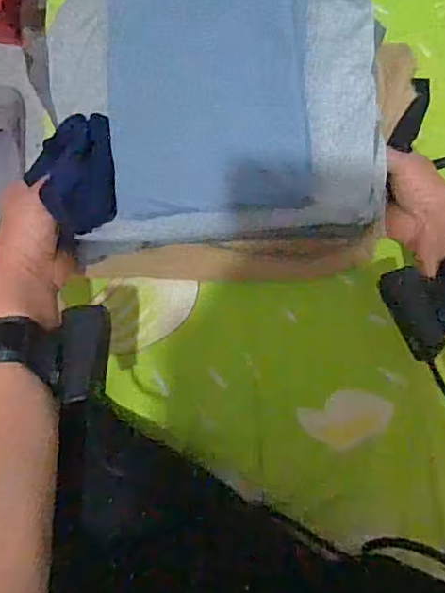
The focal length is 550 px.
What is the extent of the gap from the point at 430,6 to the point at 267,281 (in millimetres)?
379

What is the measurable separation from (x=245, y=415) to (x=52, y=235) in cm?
24.7

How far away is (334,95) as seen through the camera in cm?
39.6

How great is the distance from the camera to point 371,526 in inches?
20.34

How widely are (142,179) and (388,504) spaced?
35.0cm

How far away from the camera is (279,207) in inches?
16.67

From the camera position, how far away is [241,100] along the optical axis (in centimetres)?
41.0

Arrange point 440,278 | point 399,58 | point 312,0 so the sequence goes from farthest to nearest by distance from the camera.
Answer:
point 399,58 → point 440,278 → point 312,0

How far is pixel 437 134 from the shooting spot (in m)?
0.568

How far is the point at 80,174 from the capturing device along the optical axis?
431 mm

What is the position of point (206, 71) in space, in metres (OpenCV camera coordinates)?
(-0.013, -0.178, 0.412)

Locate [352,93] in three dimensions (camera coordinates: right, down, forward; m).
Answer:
(0.099, -0.154, 0.396)

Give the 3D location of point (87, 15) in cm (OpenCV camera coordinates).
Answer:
(-11.4, -23.5, 43.2)

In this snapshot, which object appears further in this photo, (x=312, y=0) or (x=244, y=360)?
(x=244, y=360)

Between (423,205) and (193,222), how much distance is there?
20.3 cm

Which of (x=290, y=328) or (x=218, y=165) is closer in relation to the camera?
(x=218, y=165)

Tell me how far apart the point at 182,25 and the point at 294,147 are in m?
0.133

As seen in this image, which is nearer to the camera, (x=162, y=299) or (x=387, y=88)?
(x=387, y=88)

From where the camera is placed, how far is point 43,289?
436 mm

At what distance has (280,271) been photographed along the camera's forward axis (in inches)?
21.76

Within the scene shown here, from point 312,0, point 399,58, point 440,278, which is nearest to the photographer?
point 312,0

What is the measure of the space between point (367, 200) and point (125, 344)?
0.270 metres

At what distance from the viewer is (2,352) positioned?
0.396 meters
